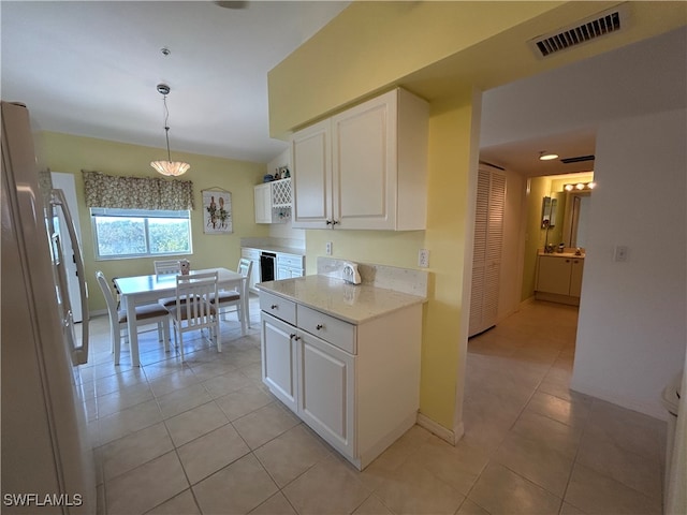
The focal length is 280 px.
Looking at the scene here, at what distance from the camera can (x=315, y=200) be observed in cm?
210

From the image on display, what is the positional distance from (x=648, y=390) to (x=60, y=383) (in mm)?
3480

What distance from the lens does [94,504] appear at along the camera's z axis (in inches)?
52.8

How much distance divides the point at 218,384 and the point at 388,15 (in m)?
2.89

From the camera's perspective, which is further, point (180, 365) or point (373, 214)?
point (180, 365)

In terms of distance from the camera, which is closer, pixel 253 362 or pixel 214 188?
pixel 253 362

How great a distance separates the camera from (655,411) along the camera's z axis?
2039 millimetres

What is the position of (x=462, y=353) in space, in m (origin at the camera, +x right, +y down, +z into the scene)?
(0.75, 0.61, 1.77)

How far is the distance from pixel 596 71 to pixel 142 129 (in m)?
4.94

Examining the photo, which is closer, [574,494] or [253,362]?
[574,494]

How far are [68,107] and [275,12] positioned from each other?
9.73ft

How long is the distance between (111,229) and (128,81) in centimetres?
243

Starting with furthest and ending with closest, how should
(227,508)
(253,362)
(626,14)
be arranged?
(253,362)
(227,508)
(626,14)

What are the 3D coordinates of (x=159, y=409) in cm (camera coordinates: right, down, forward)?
(-140, 115, 213)

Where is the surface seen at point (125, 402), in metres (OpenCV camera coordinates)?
(-1.71, 1.14, 2.20)

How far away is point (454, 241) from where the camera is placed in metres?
1.68

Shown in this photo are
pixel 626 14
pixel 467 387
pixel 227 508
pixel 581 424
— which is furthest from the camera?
pixel 467 387

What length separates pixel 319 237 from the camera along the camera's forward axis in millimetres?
2602

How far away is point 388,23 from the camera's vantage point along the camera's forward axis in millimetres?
1467

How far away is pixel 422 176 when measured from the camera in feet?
5.73

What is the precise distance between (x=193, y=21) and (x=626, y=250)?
3.63m

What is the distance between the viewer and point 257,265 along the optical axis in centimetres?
526

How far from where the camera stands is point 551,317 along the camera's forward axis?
4.17 m
